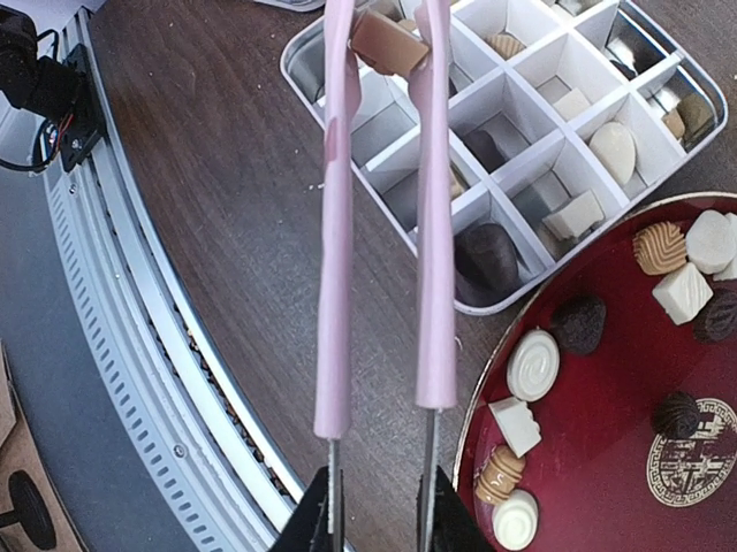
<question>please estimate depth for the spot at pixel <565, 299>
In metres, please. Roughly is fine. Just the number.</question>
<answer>0.19</answer>
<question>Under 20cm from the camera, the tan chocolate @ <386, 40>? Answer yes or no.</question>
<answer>Yes.</answer>
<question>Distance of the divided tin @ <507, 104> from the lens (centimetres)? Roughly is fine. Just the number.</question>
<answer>19</answer>
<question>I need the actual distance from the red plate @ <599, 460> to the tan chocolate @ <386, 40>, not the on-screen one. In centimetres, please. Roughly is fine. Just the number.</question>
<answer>23</answer>
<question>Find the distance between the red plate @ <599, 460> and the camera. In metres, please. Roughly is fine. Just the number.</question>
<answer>0.18</answer>
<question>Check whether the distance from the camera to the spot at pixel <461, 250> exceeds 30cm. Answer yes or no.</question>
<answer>No.</answer>
